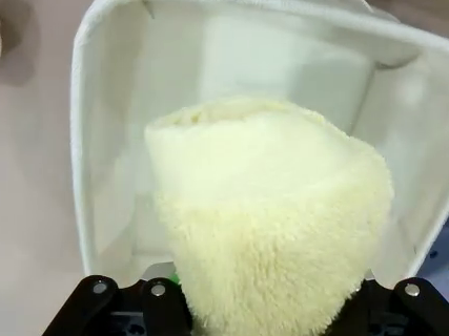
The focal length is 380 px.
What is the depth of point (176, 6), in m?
0.245
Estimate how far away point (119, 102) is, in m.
0.256
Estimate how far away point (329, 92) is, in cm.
30.0
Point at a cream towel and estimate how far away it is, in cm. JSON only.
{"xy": [273, 201], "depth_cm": 8.7}
